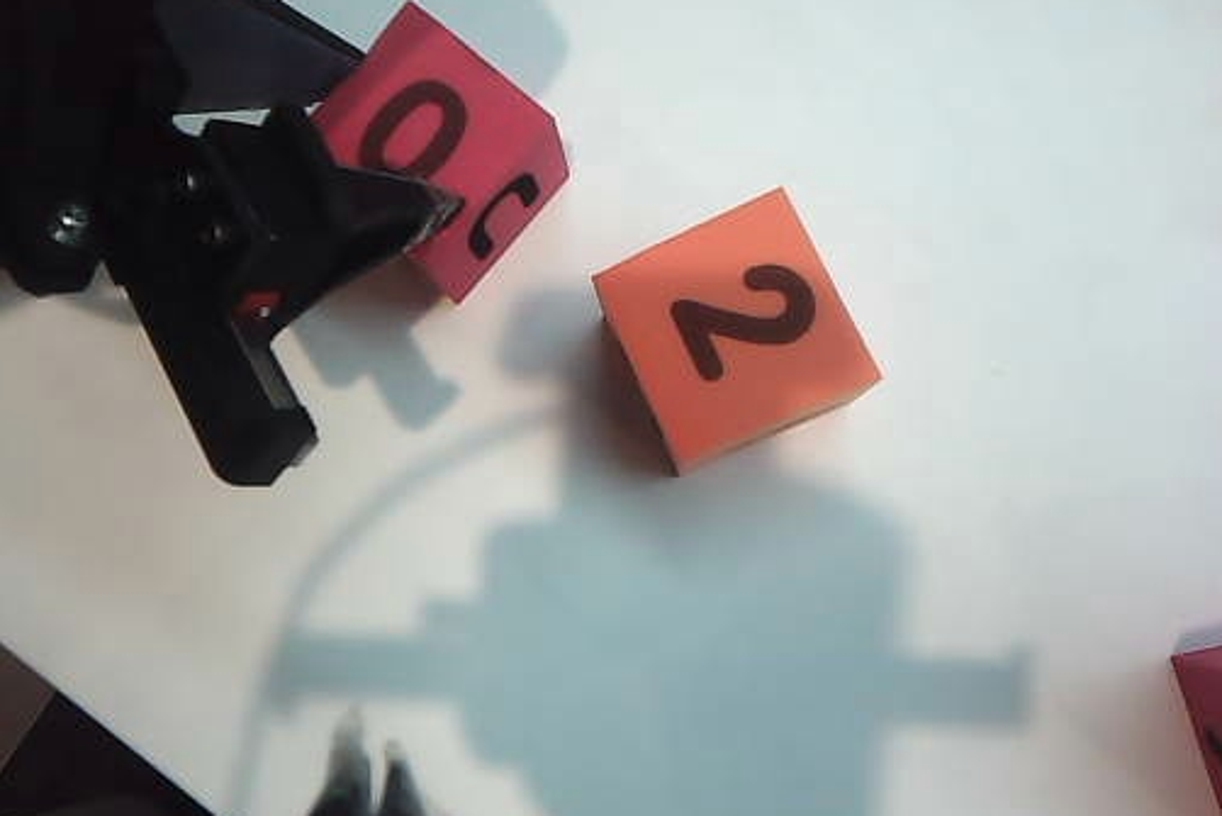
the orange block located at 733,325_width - 0.05 m
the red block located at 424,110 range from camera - 0.28 m
